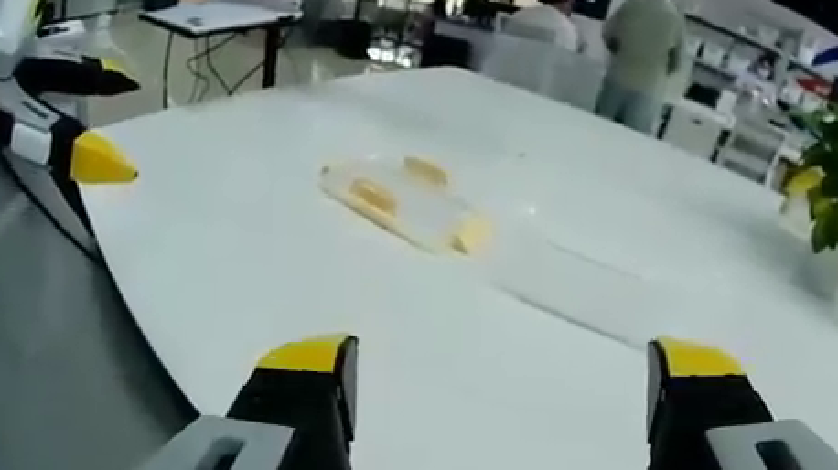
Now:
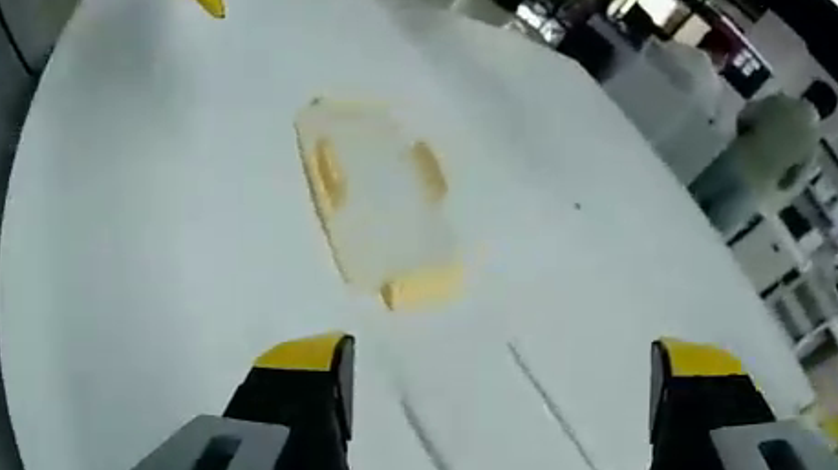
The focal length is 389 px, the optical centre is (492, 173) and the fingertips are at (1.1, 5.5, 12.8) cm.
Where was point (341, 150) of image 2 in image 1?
[374, 179]
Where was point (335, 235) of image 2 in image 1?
[402, 229]
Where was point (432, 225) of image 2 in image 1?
[451, 201]
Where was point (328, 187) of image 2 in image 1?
[380, 205]
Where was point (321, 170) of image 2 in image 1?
[367, 199]
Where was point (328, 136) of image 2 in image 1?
[357, 177]
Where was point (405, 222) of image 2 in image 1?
[434, 206]
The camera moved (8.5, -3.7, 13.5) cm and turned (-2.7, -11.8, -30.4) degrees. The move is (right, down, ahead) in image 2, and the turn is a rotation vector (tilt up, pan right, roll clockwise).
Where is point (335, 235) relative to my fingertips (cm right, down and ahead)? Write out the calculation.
In image 1: (402, 229)
Lens distortion: small
Corrected for the turn = (402, 229) rotated by (2.7, 11.8, 30.4) degrees = (470, 179)
Disparity in x = 470 - 335 = 135 px
Pixels from centre = 470 - 492 = -22 px
Depth = (focal length × move right - pixels from centre × move ahead) / disparity = (389 × 8.5 - (-22) × 13.5) / 135 = (3306.5 - (-297)) / 135 = 3603.5 / 135 = 26.7 cm
Right of the camera ≈ -11.5 cm
Down from the camera ≈ 4.5 cm
From the fingertips = (right, down, depth) - fingertips = (-11.5, 4.5, 26.7) - (1.1, 5.5, 12.8) = (-12.6, -1.0, 13.9) cm
Would closing now pinch that exact spot? no
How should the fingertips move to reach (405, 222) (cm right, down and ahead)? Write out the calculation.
In image 1: (434, 206)
Lens distortion: small
Corrected for the turn = (434, 206) rotated by (2.7, 11.8, 30.4) degrees = (507, 175)
Disparity in x = 507 - 405 = 102 px
Pixels from centre = 507 - 492 = 15 px
Depth = (focal length × move right - pixels from centre × move ahead) / disparity = (389 × 8.5 - 15 × 13.5) / 102 = (3306.5 - 202.5) / 102 = 3104 / 102 = 30.4 cm
Right of the camera ≈ -7.0 cm
Down from the camera ≈ 3.9 cm
From the fingertips = (right, down, depth) - fingertips = (-7.0, 3.9, 30.4) - (1.1, 5.5, 12.8) = (-8.1, -1.6, 17.6) cm
Would closing now pinch that exact spot? no
